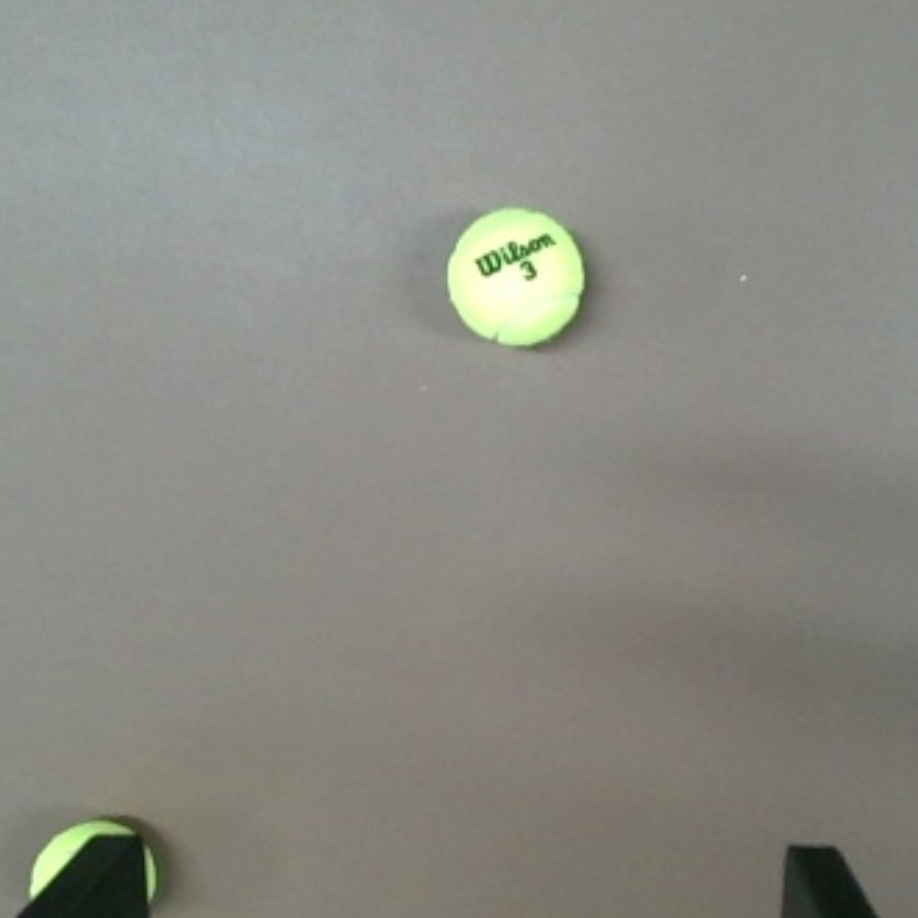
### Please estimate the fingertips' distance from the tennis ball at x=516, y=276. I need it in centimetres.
approximately 40.2 centimetres

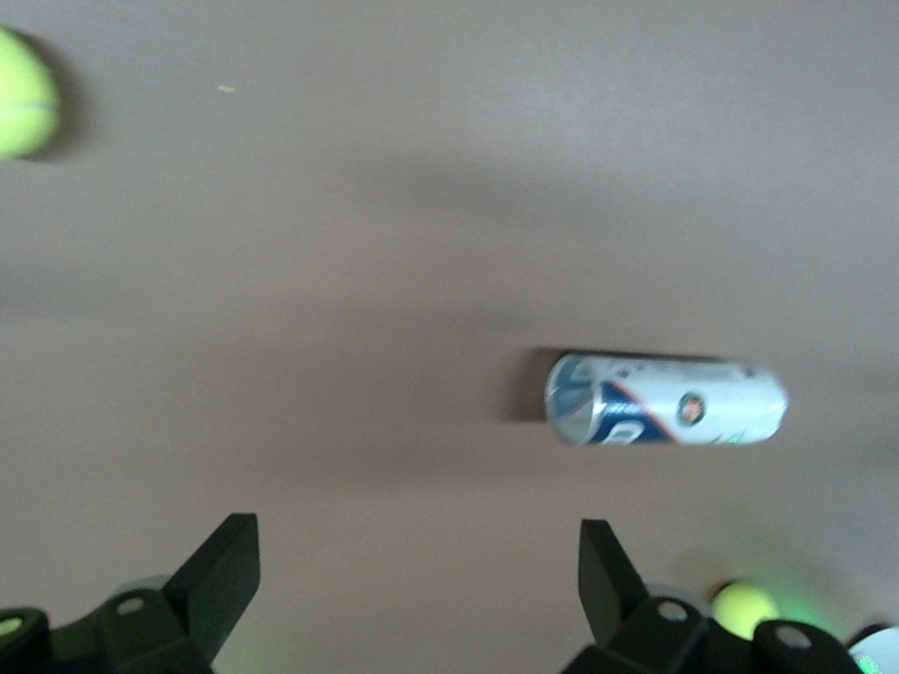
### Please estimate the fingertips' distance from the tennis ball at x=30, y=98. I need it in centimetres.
approximately 29.9 centimetres

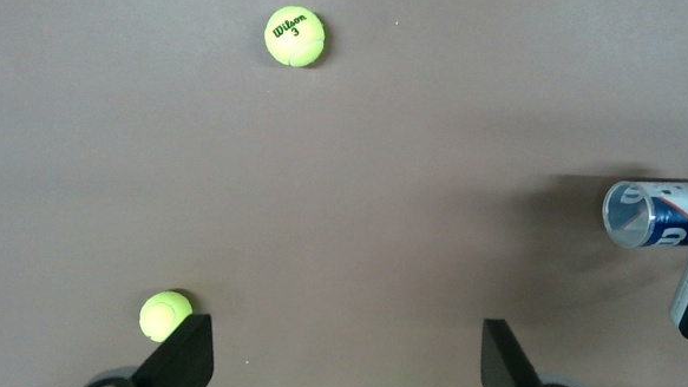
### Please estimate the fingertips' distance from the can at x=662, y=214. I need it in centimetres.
approximately 42.2 centimetres

